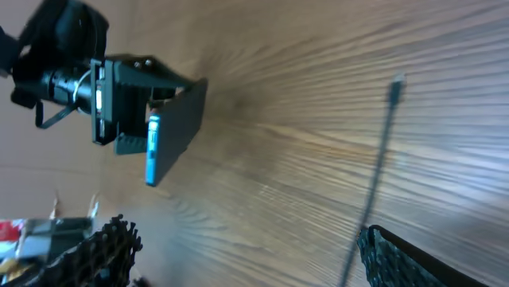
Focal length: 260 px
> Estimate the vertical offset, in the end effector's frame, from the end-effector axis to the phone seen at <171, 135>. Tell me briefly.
The gripper should go 2.5 cm down.
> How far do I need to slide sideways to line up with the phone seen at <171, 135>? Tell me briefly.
Probably 7.8 cm left.
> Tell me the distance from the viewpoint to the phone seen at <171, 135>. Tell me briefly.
24.6 cm, roughly.
